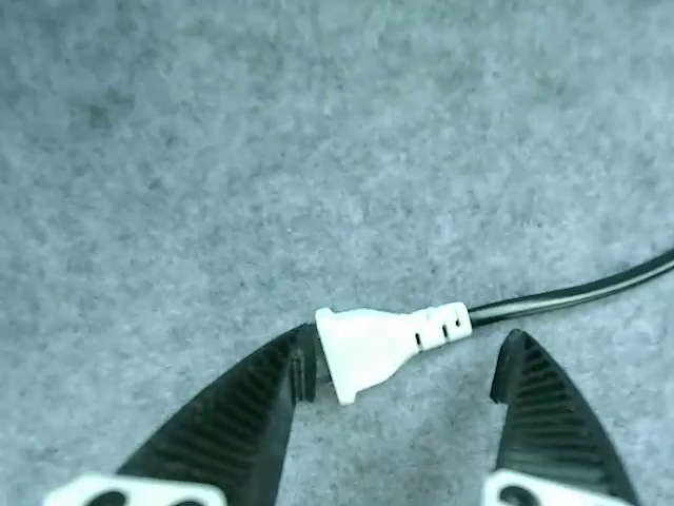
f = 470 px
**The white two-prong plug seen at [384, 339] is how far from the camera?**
Looks like 12.7cm.

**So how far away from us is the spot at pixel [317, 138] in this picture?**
It's 12.3cm away.

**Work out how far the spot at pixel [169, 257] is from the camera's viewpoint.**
It's about 12.7cm away.

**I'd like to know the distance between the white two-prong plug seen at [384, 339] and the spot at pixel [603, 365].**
Roughly 6.4cm in a straight line.

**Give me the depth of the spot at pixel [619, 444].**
About 14.0cm.

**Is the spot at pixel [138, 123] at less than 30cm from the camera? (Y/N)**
Y

